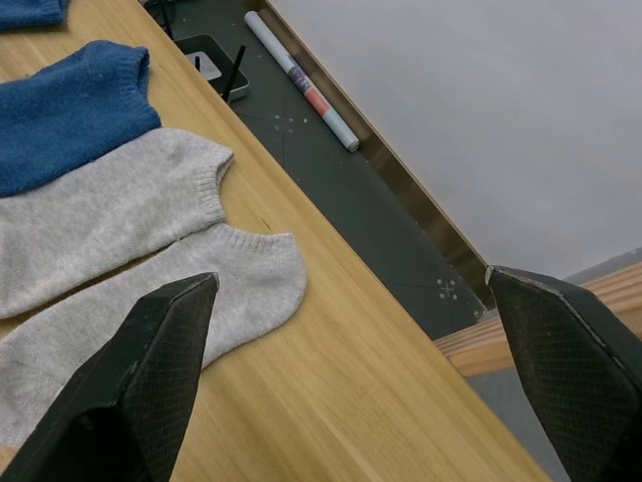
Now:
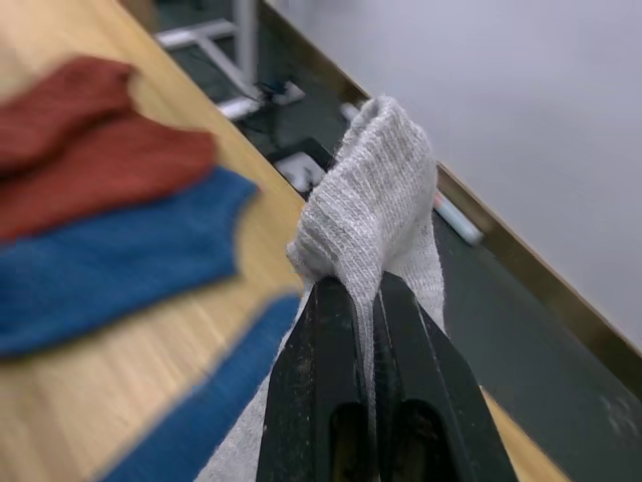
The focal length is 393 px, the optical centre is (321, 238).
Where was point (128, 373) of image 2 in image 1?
out of view
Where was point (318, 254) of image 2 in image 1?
moved
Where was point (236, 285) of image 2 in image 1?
[63, 34]
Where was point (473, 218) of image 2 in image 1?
[353, 127]
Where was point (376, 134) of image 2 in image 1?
out of view
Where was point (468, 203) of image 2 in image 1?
[350, 113]
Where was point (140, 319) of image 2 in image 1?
out of view
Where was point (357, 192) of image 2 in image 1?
out of view
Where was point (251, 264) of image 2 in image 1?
[78, 24]
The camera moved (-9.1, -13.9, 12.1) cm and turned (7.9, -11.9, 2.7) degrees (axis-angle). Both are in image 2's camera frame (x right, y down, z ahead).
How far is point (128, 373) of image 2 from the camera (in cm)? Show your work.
Match in image 1: out of view, so can't triangulate
Depth by eye: about 21.0 cm
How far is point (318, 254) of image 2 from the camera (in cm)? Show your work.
Match in image 1: it moved, so can't triangulate
Depth by eye: about 8.6 cm
